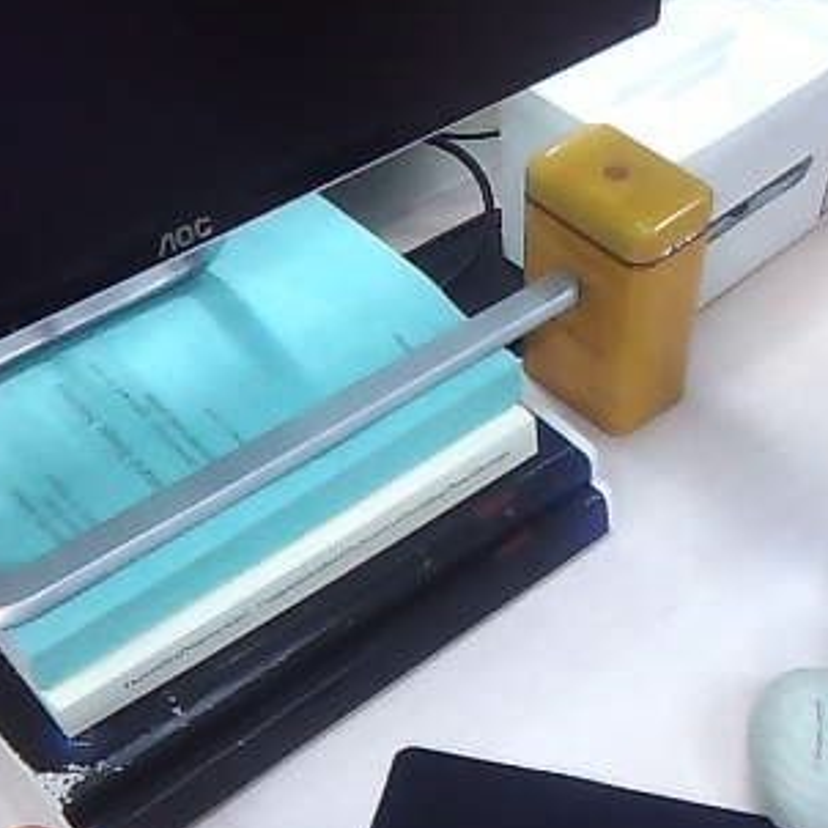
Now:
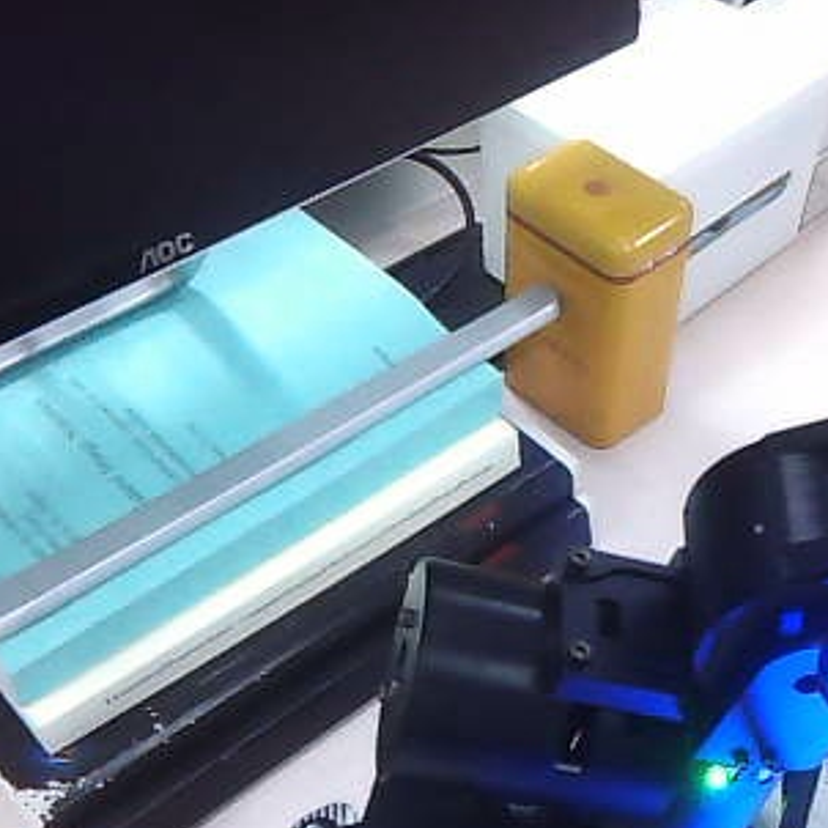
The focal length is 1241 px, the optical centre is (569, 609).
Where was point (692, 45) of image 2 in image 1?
[713, 28]
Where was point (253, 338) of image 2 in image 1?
[272, 323]
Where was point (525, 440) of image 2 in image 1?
[542, 426]
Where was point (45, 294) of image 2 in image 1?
[65, 277]
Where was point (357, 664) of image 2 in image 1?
[376, 648]
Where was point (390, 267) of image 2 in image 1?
[409, 252]
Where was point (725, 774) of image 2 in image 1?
moved
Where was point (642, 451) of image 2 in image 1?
[662, 437]
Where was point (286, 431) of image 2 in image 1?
[305, 416]
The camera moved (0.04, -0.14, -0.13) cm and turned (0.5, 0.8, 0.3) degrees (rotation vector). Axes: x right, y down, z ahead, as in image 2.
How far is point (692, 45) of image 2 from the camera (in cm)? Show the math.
Same point in image 1: (713, 28)
Lens distortion: small
Without the rotation = (713, 28) rotated by (-0.5, -0.8, -0.3) degrees = (692, 41)
Shift in y = 41 − 45 = -4 px, too small to triangulate
Depth by eye ≈ 71.9 cm
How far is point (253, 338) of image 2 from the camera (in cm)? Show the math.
Same point in image 1: (272, 323)
Lens distortion: small
Without the rotation = (272, 323) rotated by (-0.5, -0.8, -0.3) degrees = (253, 335)
Shift in y = 335 − 338 = -3 px, too small to triangulate
Depth by eye ≈ 58.2 cm
